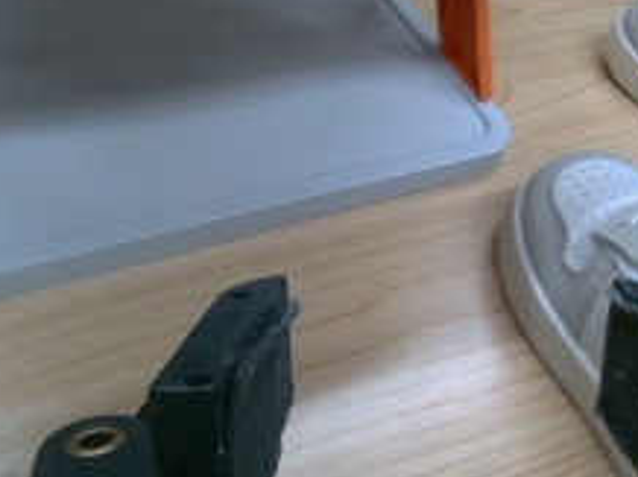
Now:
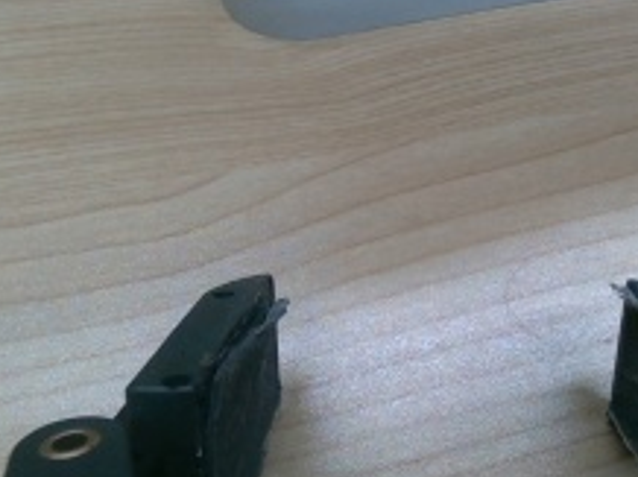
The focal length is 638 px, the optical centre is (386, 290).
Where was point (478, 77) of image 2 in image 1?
[82, 340]
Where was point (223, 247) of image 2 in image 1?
out of view
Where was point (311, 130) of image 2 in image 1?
out of view
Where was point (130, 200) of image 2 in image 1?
out of view
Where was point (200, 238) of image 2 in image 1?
out of view
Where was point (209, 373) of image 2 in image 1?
on the gripper
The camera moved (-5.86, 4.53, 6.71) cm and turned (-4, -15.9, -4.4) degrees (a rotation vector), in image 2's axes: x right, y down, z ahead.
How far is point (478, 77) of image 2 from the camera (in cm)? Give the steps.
Same point in image 1: (82, 340)
Lens distortion: small
With the camera's turn undone = (82, 340) rotated by (4, 15.9, 4.4) degrees = (278, 278)
Disparity in y = 278 − 77 = 201 px
Pixels from centre = 278 − 290 = -12 px
Depth = (focal length × move down − pixels from centre × move ahead) / disparity = (638 × 4.53 − (-12) × 6.71) / 201 = (2890.14 − (-80.52)) / 201 = 2970.66 / 201 = 14.8 cm
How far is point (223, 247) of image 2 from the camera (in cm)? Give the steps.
Same point in image 1: out of view, so can't triangulate
Depth ≈ 12.4 cm
